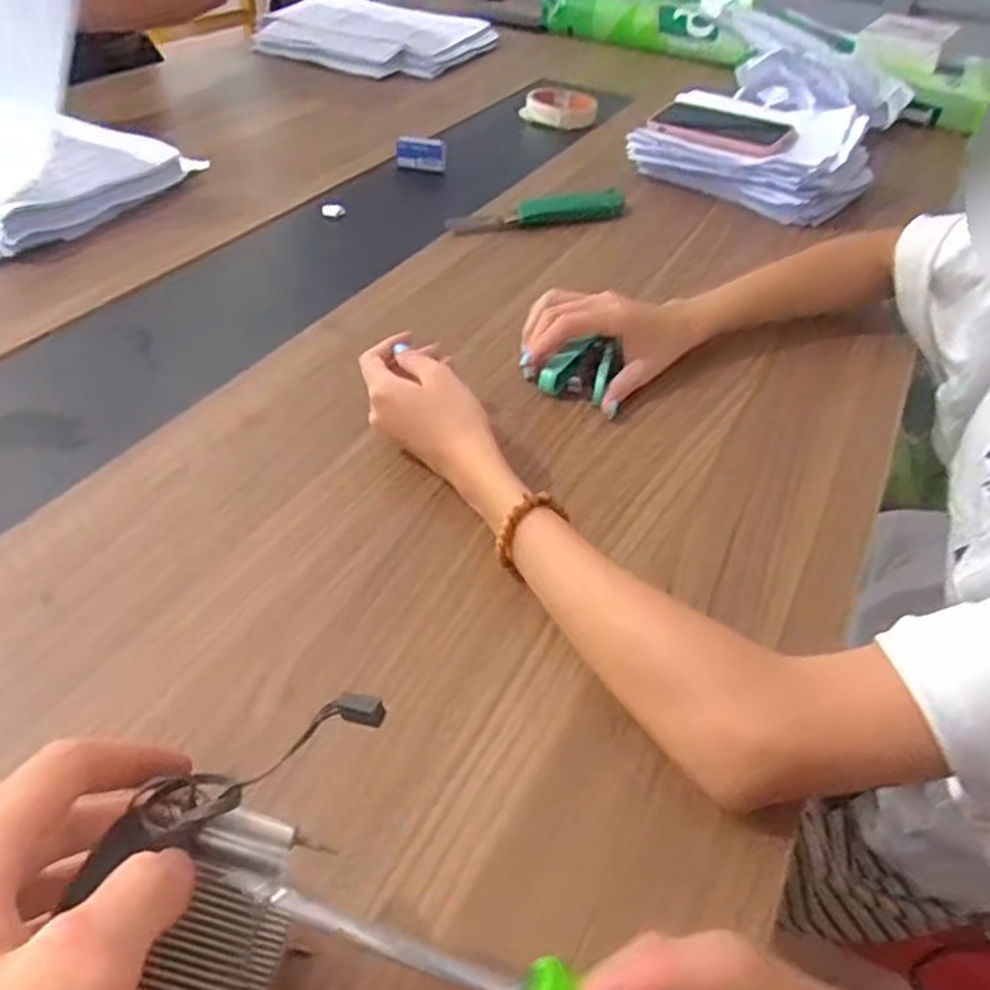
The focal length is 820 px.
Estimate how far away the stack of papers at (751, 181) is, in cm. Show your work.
Endpoints: (626, 144), (872, 171)
True span ≈ 29.8 cm
Span in the image = √((872 - 626)² + (171 - 144)²) = 247 px
Depth = focal length × true span / span in the image = 820 × 29.8 / 247 = 98.9 cm
